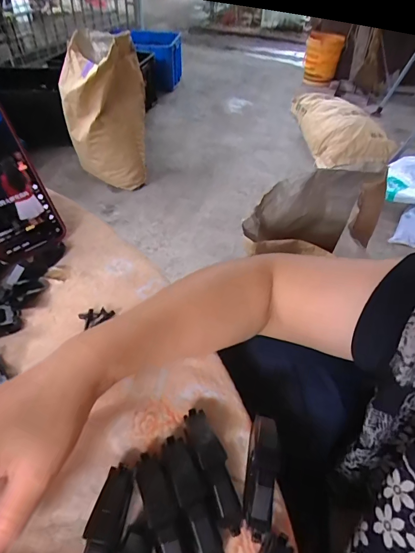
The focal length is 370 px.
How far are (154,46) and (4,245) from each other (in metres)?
1.291

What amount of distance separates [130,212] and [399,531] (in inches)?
54.31

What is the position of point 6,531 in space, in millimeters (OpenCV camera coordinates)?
(-106, 135, 195)

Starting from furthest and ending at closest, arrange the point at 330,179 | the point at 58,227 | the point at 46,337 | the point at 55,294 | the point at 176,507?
the point at 330,179 > the point at 58,227 > the point at 55,294 > the point at 46,337 > the point at 176,507

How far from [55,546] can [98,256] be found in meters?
0.258

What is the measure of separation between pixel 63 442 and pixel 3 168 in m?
0.283

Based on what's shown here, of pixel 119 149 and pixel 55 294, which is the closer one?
pixel 55 294

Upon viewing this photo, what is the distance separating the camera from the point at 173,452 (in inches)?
10.11

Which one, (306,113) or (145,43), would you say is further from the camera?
(306,113)

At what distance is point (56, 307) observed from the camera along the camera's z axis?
1.151 feet

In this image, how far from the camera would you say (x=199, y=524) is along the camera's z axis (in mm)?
226

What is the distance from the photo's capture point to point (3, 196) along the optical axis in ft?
1.218

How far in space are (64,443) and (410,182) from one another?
205.9 centimetres

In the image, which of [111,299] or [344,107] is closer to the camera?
[111,299]

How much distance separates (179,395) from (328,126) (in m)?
2.497

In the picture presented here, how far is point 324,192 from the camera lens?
2.949ft

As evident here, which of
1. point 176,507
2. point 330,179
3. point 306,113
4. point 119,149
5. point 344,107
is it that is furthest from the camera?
point 344,107

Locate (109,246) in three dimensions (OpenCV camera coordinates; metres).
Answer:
(-0.110, -0.034, 0.415)

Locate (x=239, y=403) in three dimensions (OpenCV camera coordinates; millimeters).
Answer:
(26, 103, 299)

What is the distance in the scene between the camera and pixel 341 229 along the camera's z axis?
1007mm

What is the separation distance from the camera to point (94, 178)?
151.0 centimetres

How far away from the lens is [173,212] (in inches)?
58.21

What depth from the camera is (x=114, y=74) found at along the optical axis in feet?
3.739
